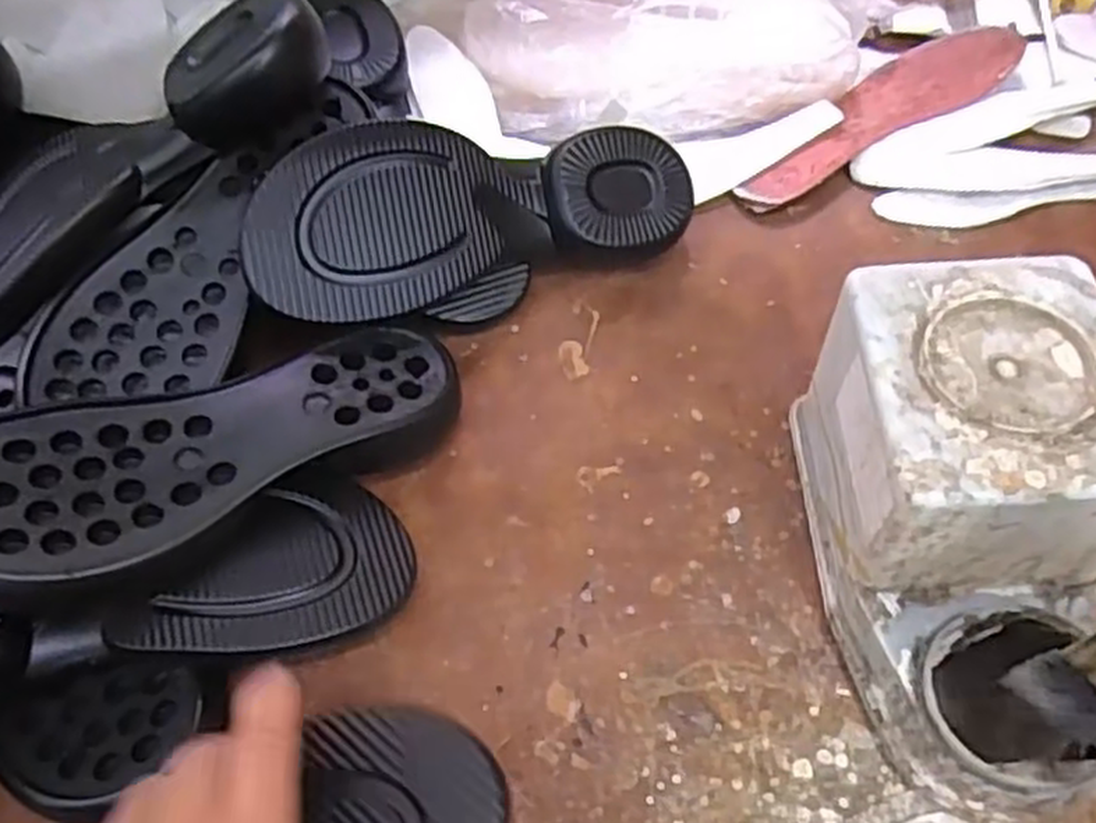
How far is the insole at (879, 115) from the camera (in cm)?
58.0
